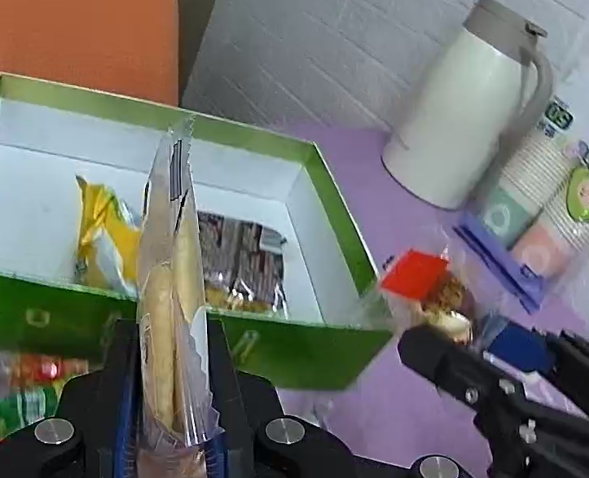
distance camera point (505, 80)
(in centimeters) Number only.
52.7
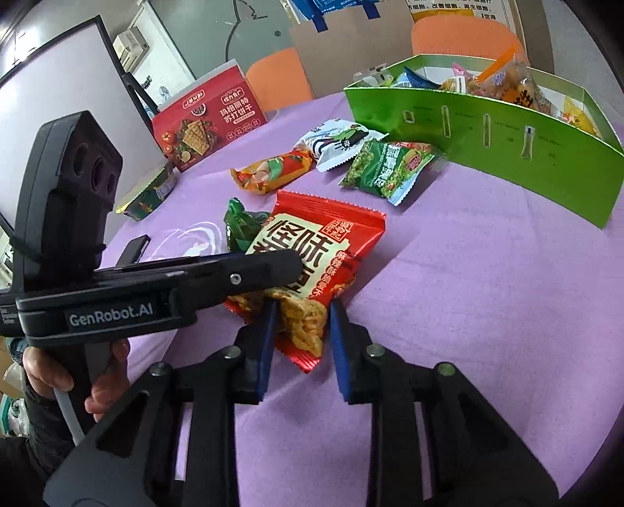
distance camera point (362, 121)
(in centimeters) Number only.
22.7
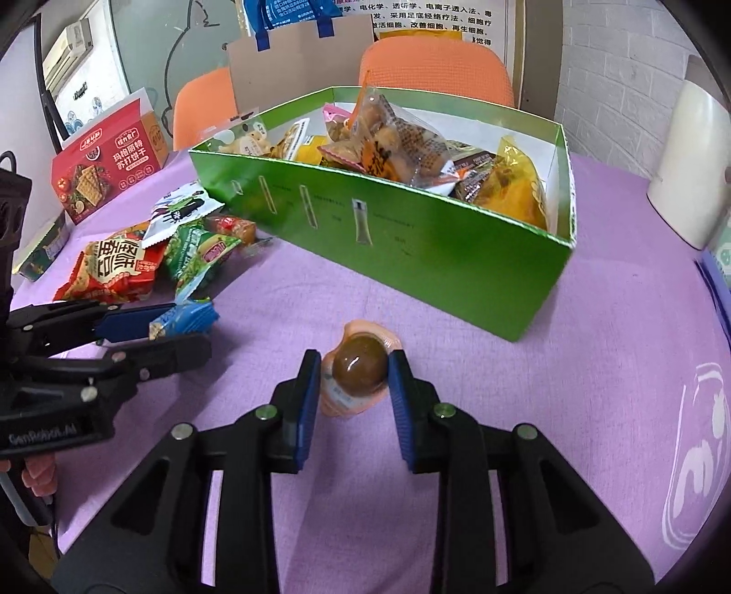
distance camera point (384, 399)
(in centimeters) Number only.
11.9
